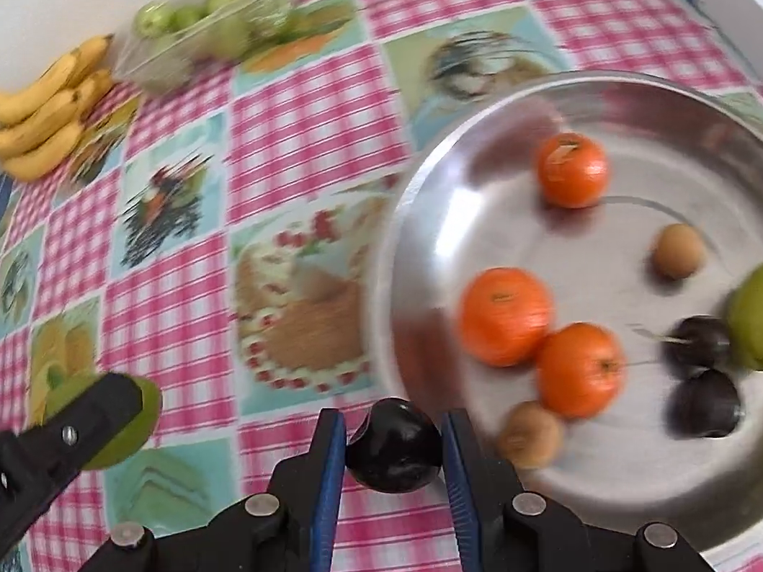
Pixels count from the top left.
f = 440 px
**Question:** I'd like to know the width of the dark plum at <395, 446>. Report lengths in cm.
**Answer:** 2.6 cm

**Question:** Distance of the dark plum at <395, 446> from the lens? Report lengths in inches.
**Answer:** 4.6 in

